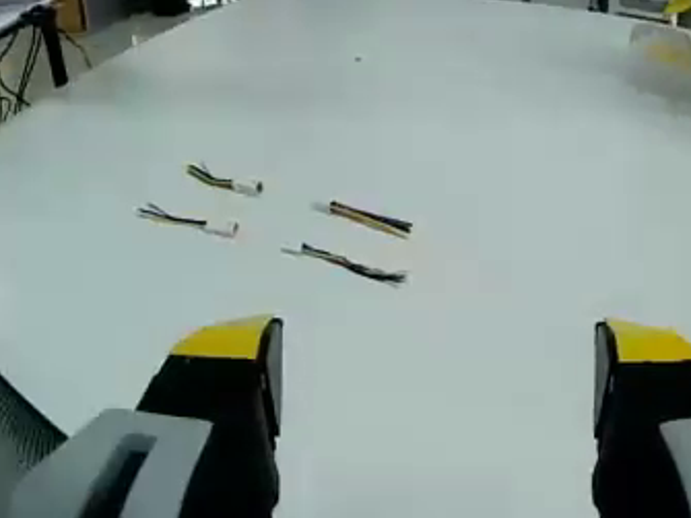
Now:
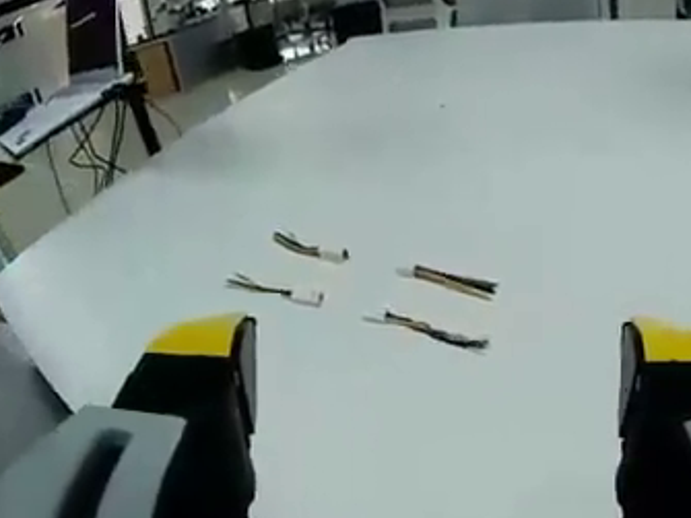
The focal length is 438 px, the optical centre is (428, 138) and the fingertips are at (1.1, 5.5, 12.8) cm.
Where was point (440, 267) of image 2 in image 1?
[356, 205]
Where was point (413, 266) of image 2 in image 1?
[329, 202]
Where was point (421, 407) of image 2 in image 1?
[342, 337]
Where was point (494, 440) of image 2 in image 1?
[417, 371]
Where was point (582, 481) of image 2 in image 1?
[509, 419]
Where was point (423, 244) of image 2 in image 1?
[340, 182]
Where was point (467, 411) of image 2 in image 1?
[388, 342]
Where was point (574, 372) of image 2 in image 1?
[491, 310]
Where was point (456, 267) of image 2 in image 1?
[372, 206]
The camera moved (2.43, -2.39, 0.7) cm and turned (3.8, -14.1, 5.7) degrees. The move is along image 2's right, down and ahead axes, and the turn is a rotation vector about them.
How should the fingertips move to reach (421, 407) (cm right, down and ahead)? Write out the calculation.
In image 1: (342, 337)
Lens distortion: too large to triangulate
Depth by eye ≈ 22.2 cm
Right of the camera ≈ -0.4 cm
Down from the camera ≈ 15.8 cm
From the fingertips = (right, down, depth) − fingertips = (-0.4, 15.8, 22.2) − (1.1, 5.5, 12.8) = (-1.5, 10.3, 9.4) cm
Between the fingers? no
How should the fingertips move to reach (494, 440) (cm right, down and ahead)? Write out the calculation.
In image 1: (417, 371)
Lens distortion: too large to triangulate
Depth by eye ≈ 19.5 cm
Right of the camera ≈ 3.6 cm
Down from the camera ≈ 16.5 cm
From the fingertips = (right, down, depth) − fingertips = (3.6, 16.5, 19.5) − (1.1, 5.5, 12.8) = (2.5, 11.0, 6.7) cm
Between the fingers? no
